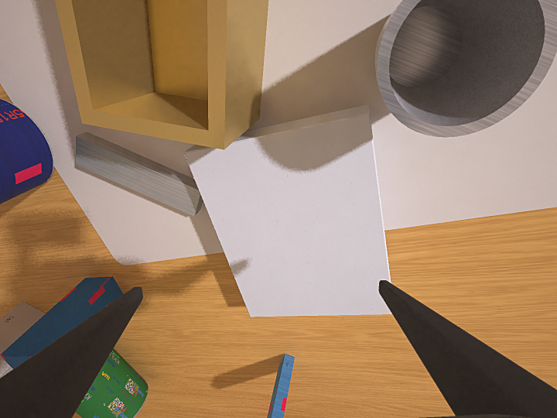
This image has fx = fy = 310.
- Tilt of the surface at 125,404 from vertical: 19 deg
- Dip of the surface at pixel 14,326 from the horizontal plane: 90 deg
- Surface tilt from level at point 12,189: 89 deg
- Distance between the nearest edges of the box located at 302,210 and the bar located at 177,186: 0.3 inches
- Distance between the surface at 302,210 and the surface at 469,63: 4.5 inches
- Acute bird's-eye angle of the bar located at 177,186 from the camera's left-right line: 21 deg
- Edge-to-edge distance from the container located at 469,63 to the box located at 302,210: 0.5 inches
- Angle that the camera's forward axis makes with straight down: 32 deg
